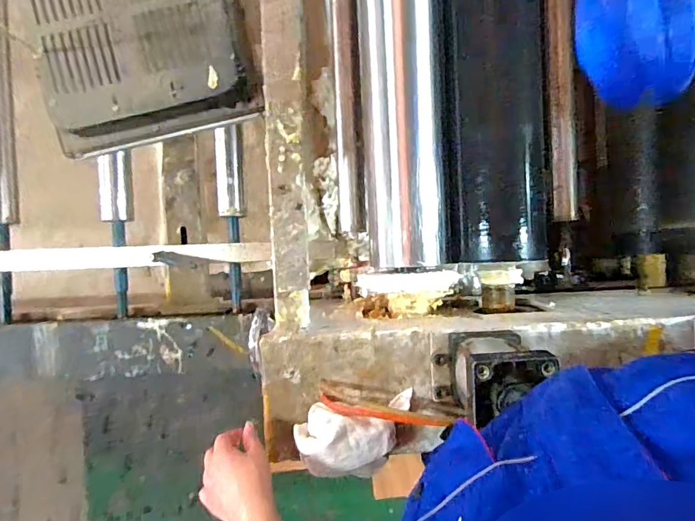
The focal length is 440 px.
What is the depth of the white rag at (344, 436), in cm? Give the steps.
Endpoints: (293, 427), (409, 408)
Real size ≈ 15.8 cm
Apparent size = √((409 − 293)² + (427 − 408)²) = 118 px
Distance from the camera = focal length × real size ÷ apparent size = 440 × 15.8 ÷ 118 = 58.9 cm
